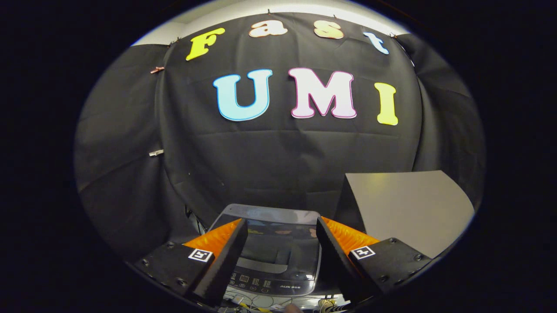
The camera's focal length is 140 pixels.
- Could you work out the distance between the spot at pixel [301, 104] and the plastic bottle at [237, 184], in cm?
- The camera can't see the plastic bottle from here.
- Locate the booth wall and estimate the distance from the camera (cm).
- [283, 152], 73.0 cm
